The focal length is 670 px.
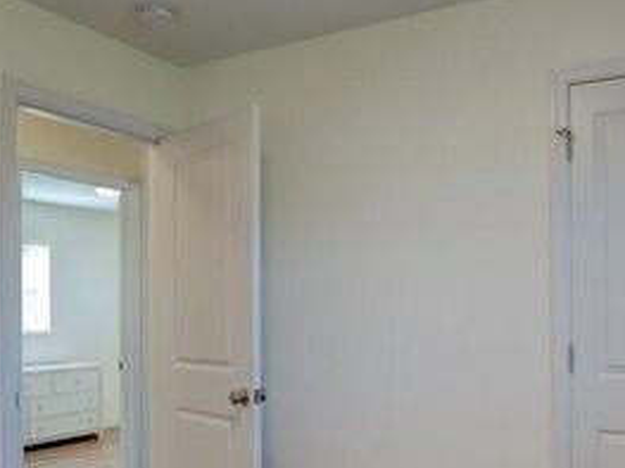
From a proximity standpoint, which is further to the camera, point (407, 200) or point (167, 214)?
point (167, 214)

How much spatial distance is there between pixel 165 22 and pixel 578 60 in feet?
5.39

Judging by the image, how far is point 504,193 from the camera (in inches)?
98.5

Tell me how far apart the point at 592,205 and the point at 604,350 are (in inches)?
20.1

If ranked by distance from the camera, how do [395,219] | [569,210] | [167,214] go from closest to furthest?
[569,210] → [395,219] → [167,214]

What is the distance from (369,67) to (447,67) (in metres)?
0.36

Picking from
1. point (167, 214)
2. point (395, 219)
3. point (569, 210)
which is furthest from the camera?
point (167, 214)

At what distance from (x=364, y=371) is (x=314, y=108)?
1.16 m

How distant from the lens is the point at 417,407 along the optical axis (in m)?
2.61

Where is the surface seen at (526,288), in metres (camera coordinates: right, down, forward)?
(0.79, 0.20, 2.41)

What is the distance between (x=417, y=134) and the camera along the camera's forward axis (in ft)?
9.03

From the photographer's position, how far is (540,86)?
2.49 metres

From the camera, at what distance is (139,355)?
170 inches

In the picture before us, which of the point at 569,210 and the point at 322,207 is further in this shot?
the point at 322,207

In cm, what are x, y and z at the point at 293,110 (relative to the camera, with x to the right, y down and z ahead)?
(-7, -53, 312)

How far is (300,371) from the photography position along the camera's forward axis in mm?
2962

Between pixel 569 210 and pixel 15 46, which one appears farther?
pixel 15 46

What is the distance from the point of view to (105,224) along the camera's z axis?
778 cm

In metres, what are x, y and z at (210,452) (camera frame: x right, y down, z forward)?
(-0.43, 0.95, 2.86)

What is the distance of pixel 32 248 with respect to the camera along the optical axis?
7.00 metres

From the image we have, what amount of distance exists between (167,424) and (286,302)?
0.83m

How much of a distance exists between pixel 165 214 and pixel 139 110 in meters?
0.48

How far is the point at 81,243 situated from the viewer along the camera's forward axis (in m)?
7.49
